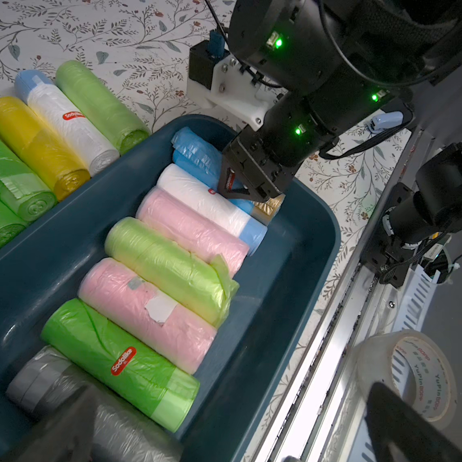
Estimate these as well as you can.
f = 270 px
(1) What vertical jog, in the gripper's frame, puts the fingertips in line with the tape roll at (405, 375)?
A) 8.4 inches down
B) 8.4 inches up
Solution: A) 8.4 inches down
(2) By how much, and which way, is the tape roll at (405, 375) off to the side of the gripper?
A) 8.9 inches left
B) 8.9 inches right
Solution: B) 8.9 inches right
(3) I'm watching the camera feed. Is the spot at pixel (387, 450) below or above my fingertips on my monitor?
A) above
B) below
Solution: B) below
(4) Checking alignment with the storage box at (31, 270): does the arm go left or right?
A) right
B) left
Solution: B) left
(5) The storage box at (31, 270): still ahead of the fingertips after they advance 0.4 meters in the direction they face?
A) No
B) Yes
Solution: A) No
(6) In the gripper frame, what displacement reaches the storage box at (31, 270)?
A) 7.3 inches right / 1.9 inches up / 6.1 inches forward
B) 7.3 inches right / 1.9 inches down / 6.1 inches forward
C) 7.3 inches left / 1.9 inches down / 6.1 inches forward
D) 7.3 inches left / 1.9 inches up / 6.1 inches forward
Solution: C) 7.3 inches left / 1.9 inches down / 6.1 inches forward
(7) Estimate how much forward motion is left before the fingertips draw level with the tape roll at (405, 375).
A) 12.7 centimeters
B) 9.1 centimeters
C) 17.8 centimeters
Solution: C) 17.8 centimeters
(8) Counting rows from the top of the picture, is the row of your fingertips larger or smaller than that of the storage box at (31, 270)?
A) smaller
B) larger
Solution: B) larger
